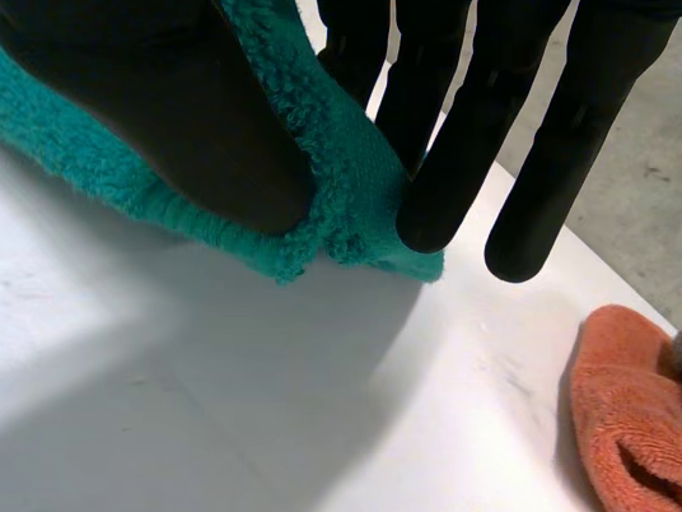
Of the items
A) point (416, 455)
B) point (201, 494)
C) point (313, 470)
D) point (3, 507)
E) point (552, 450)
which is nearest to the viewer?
point (3, 507)

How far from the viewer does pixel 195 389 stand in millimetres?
158

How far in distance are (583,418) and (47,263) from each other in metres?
0.236

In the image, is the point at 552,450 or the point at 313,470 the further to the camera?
the point at 552,450

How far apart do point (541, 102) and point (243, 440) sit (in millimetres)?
551

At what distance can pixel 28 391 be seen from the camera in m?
0.131

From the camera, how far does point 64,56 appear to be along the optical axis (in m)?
0.064

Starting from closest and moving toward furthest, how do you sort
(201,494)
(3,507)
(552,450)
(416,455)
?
1. (3,507)
2. (201,494)
3. (416,455)
4. (552,450)

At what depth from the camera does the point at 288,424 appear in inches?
6.62

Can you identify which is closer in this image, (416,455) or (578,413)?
(416,455)

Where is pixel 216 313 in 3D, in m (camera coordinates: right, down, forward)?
(-0.045, 0.021, 0.185)

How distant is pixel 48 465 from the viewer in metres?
0.122

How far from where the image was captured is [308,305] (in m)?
0.216

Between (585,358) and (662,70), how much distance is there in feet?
1.274

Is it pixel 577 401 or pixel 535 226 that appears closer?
pixel 535 226

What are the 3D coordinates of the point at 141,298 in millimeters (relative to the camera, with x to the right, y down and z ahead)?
(-67, 14, 171)

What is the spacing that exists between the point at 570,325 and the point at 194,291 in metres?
0.294

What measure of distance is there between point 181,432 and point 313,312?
8.1 centimetres

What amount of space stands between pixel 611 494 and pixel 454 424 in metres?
0.073

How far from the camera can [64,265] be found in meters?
0.164

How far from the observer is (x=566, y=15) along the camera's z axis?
0.540 meters

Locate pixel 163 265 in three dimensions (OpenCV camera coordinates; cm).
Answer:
(-6.5, 0.4, 18.7)

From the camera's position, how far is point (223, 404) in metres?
0.160
